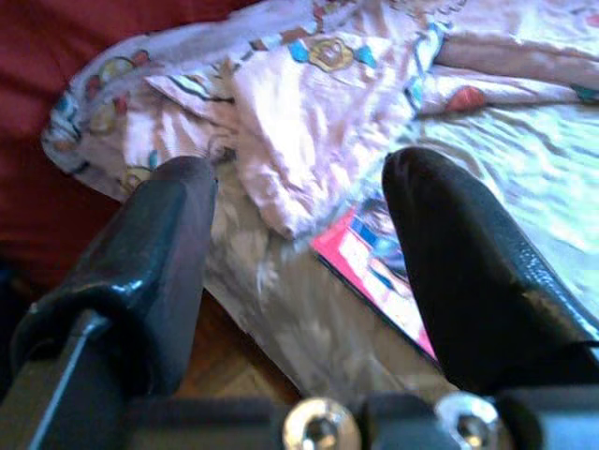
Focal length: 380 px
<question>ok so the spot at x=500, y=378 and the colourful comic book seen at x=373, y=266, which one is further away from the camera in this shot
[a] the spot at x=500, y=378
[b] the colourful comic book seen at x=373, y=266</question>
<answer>b</answer>
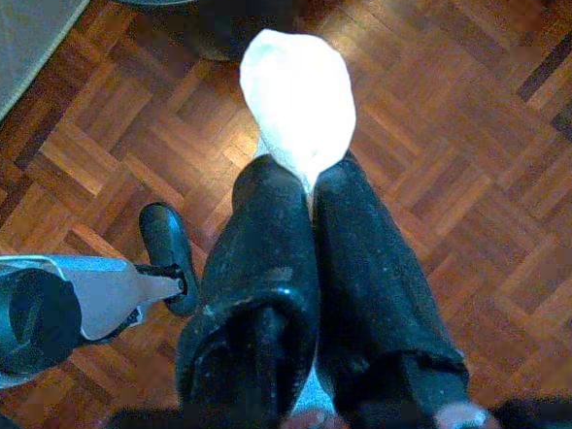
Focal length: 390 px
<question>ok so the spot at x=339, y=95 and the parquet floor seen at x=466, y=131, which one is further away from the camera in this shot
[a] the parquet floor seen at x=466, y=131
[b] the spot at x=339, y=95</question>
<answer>a</answer>
